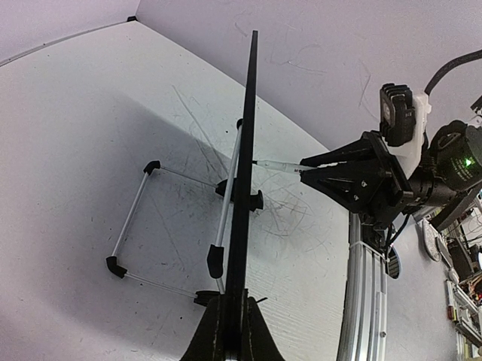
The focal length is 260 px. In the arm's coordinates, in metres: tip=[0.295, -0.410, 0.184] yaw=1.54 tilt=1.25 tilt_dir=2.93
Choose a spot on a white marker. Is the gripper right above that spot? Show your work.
White marker: at (298, 171)
Where the gripper would land: (150, 339)
Offset right in the image ≈ 0.090 m
Offset up in the image ≈ 0.149 m
Image right, in the arm's axes = (cos(yaw), sin(yaw)) = (cos(1.54), sin(1.54)) = (0.031, 1.000)
Image up, in the arm's axes = (-sin(yaw), cos(yaw)) = (-1.000, 0.031)
Move = offset right × image right + offset up × image up = 0.090 × (0.031, 1.000) + 0.149 × (-1.000, 0.031) = (-0.146, 0.095) m
New position = tip + move = (0.295, -0.410) + (-0.146, 0.095) = (0.149, -0.315) m
Length of the move = √((-0.146)² + 0.095²) = 0.174 m
Lined up (within 0.02 m)? 0.174 ≥ 0.02, so no
